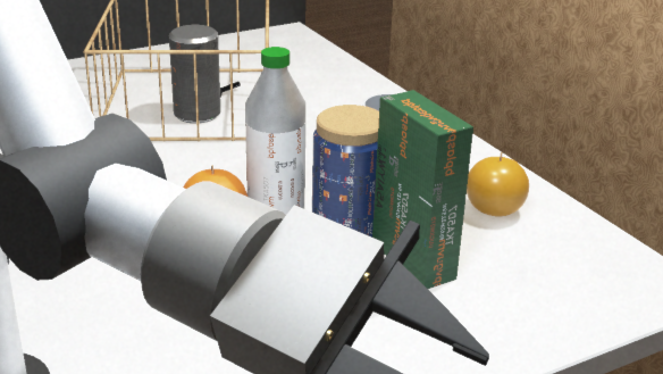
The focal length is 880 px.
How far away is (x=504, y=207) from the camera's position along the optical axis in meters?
0.981

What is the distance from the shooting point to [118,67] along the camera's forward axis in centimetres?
137.2

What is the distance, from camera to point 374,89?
1.320 m

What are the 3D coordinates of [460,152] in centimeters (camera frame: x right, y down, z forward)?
(11.9, -3.2, 82.3)

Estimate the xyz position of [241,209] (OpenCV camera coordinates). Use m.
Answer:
(-0.042, 0.011, 0.408)

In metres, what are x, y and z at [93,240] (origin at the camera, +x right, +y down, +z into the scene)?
(-0.117, 0.026, 0.430)

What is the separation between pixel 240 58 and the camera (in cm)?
141.7

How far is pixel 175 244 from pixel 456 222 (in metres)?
0.501

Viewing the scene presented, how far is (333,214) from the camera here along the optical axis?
0.931 m

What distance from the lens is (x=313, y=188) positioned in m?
0.942

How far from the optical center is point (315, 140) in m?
0.913

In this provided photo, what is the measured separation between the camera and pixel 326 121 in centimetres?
90.8

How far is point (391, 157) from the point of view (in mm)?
879
